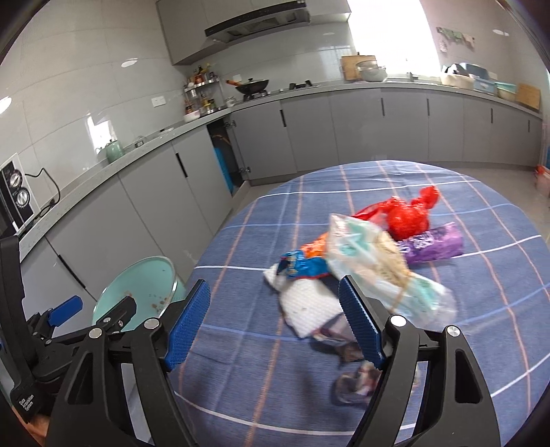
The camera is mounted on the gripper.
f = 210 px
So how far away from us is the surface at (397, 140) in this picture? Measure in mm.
1428
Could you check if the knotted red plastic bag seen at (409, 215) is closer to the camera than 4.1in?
no
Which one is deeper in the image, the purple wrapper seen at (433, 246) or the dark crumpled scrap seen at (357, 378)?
purple wrapper
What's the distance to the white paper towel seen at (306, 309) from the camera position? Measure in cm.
19.4
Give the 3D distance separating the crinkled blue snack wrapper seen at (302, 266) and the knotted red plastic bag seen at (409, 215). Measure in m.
0.141
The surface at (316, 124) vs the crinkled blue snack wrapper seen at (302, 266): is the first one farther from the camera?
yes
